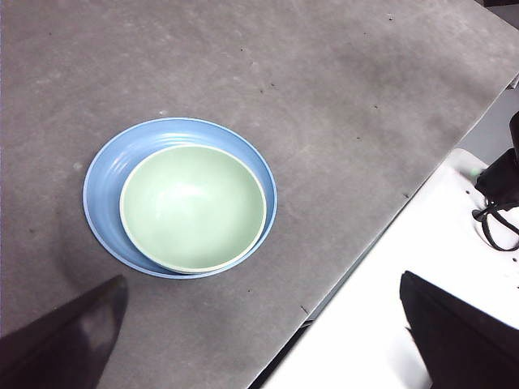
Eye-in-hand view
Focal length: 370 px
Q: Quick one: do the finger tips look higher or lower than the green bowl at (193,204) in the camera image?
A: lower
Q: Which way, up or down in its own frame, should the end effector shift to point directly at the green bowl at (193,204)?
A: down
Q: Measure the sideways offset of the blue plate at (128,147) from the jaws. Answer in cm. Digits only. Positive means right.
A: -15.6
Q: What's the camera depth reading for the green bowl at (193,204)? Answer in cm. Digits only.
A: 41.1
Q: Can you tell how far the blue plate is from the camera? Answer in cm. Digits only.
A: 41.9
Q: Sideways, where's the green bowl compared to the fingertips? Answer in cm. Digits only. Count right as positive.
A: -8.2
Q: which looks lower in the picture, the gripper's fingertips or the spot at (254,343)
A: the spot at (254,343)
